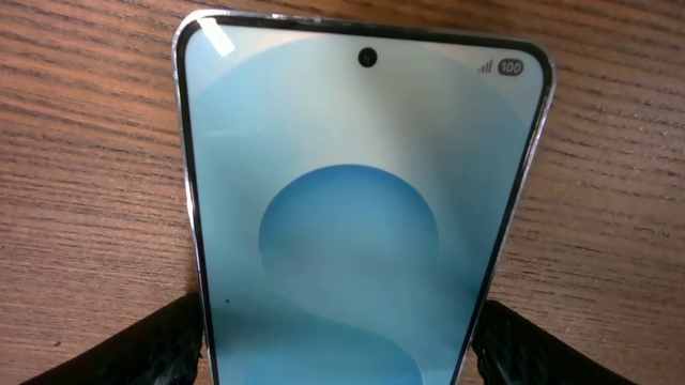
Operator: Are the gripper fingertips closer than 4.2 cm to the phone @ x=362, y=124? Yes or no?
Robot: No.
